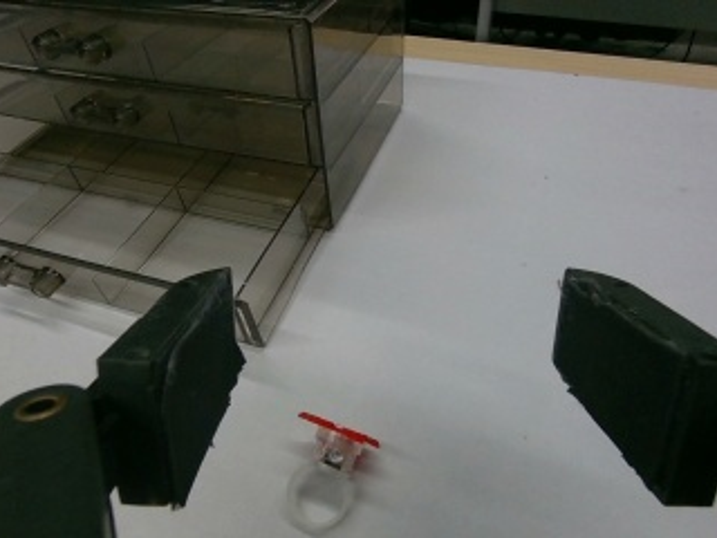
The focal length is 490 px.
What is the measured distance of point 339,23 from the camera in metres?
0.200

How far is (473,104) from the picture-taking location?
0.334 m

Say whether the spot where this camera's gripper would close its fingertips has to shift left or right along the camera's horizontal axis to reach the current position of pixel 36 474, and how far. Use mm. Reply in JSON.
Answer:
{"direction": "left", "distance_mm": 41}

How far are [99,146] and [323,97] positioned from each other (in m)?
0.182

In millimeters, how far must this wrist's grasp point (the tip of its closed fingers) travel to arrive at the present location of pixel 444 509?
85

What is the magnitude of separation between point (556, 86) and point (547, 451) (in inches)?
10.79

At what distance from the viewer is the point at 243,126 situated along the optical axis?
0.218m

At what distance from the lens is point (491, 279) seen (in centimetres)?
22.3

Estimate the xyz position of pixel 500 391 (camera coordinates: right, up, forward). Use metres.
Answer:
(0.053, -0.046, 0.184)

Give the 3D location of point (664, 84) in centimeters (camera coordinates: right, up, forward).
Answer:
(21.4, 13.0, 34.0)

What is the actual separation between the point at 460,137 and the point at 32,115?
0.245 m

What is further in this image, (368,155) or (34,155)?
(34,155)

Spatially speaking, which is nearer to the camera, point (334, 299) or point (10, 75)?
point (334, 299)

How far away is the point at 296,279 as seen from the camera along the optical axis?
0.738 ft

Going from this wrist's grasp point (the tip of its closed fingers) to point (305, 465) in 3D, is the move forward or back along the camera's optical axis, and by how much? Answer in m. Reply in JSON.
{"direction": "forward", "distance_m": 0.055}

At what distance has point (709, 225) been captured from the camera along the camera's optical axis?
0.788 ft

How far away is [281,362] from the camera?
198mm

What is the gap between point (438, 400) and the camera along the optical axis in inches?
7.17

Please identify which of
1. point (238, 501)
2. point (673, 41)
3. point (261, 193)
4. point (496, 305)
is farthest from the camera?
point (673, 41)

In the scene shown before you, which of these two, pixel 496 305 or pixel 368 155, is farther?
pixel 368 155

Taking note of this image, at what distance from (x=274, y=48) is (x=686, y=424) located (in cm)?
17.8

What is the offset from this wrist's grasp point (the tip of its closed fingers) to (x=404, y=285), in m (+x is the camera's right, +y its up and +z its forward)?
(0.013, -0.001, 0.110)

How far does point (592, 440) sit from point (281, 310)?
13.1 centimetres

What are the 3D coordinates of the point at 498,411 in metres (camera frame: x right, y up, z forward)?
(0.051, -0.052, 0.178)

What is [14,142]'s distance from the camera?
306 mm

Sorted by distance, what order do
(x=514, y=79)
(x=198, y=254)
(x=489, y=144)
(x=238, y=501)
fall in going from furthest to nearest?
(x=514, y=79) > (x=489, y=144) > (x=198, y=254) > (x=238, y=501)

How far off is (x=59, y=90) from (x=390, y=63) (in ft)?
0.581
